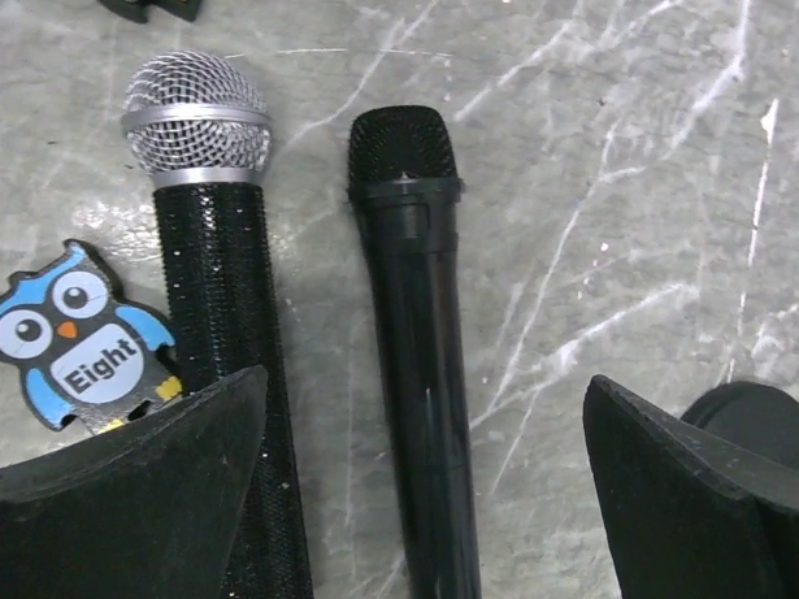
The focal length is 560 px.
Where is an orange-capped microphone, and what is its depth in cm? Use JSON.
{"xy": [411, 273], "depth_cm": 22.4}
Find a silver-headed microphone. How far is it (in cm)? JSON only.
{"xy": [216, 259], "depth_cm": 19.9}
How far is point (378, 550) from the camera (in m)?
0.27
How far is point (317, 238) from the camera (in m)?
0.25
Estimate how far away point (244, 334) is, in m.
0.21
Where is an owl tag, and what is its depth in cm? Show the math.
Position in the image: (66, 344)
Edges: (22, 391), (130, 301)
Apparent size = √((130 - 22)² + (391 - 301)²) = 141 px
Real size ≈ 4.9 cm
Depth = focal length · real size / apparent size = 560 · 4.9 / 141 = 19.5 cm
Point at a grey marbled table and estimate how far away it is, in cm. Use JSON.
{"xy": [703, 195], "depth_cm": 31.6}
